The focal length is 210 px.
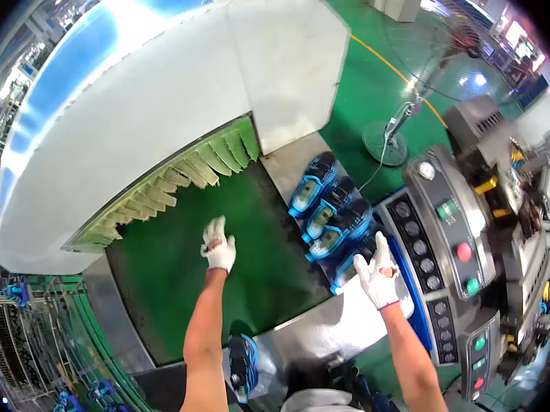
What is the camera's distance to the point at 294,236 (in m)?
0.677

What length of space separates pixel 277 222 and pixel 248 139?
283 mm

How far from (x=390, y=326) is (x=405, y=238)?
448 mm

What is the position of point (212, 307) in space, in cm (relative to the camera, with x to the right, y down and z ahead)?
(-13.7, 22.2, 41.2)

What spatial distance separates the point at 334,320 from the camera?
875 millimetres

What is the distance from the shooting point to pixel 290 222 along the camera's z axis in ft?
2.257

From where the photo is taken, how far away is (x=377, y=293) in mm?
387

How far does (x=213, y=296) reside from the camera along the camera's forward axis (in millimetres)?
434

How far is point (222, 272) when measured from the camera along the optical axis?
0.512 m

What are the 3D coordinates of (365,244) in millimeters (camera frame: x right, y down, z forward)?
(266, 110, 572)

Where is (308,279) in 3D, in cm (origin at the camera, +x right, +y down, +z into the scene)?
(10.8, 23.5, 64.5)

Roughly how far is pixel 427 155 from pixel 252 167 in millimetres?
560

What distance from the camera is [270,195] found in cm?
71.1

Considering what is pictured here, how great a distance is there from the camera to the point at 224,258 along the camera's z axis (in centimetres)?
52.9

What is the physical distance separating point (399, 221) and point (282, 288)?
0.499 m

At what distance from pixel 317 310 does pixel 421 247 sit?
1.754 ft

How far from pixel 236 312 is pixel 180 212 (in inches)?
16.87

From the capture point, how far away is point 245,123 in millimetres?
529
